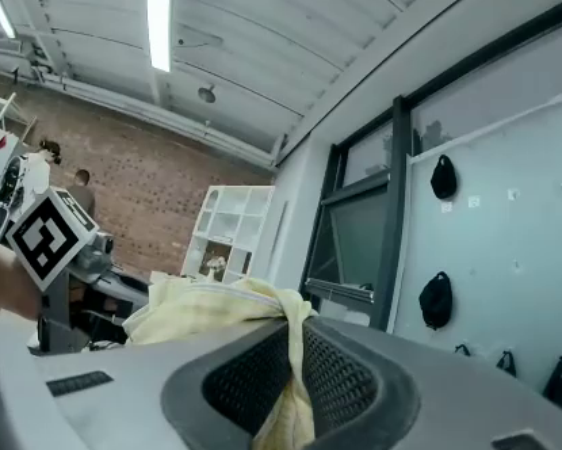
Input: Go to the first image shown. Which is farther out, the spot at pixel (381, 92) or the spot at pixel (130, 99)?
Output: The spot at pixel (130, 99)
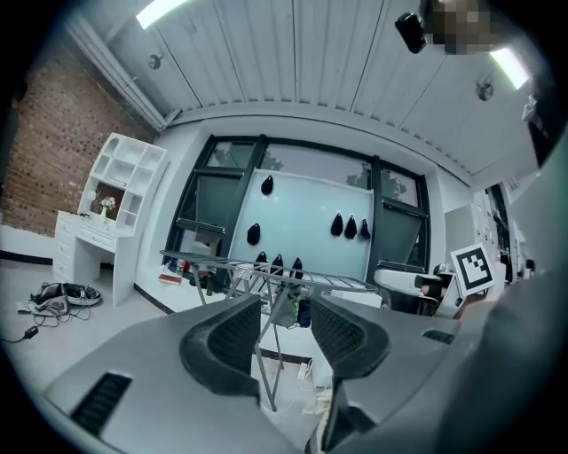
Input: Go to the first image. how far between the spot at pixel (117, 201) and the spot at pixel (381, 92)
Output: 3.18 m
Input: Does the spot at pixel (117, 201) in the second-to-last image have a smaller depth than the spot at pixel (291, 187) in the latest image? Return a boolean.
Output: False
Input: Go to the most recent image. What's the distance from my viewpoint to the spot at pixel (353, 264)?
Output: 1.42 m
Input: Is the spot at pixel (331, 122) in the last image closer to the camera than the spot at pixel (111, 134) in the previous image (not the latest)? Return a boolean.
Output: True
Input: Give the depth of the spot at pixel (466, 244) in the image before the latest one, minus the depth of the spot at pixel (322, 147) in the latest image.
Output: -0.97 m
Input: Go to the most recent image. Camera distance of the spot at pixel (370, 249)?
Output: 1.39 m
